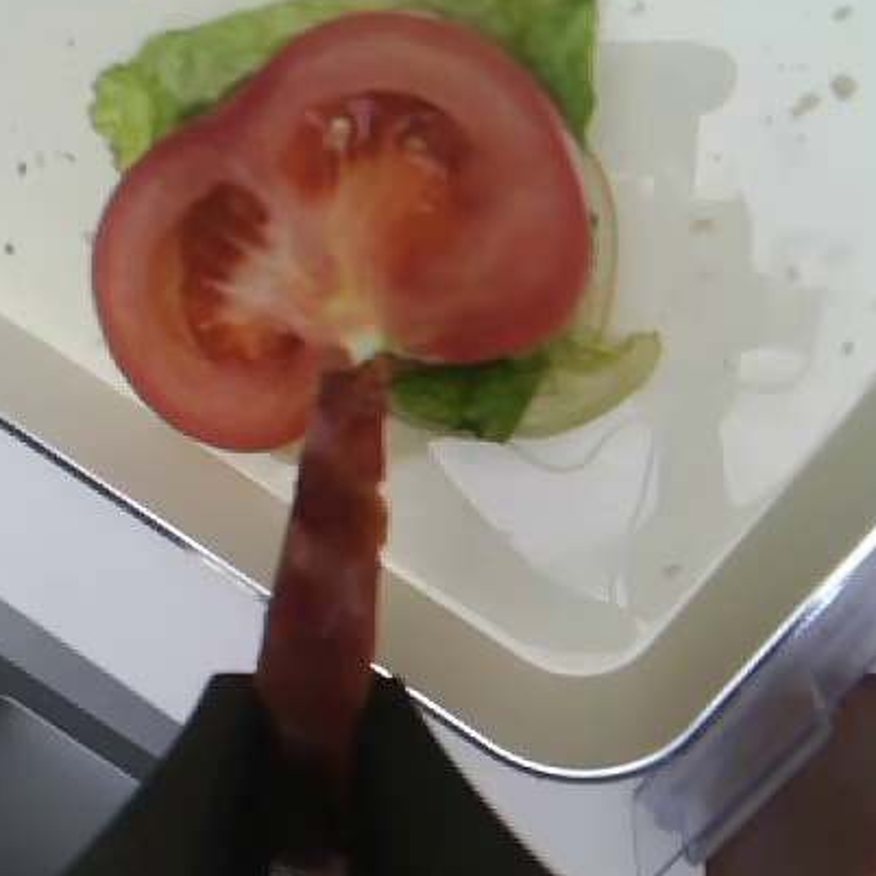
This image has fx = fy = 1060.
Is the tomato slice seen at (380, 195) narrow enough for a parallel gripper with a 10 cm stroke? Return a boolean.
True

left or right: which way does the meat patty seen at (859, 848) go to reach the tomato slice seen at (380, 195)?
Left.

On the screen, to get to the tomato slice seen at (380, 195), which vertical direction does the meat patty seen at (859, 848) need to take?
Up.

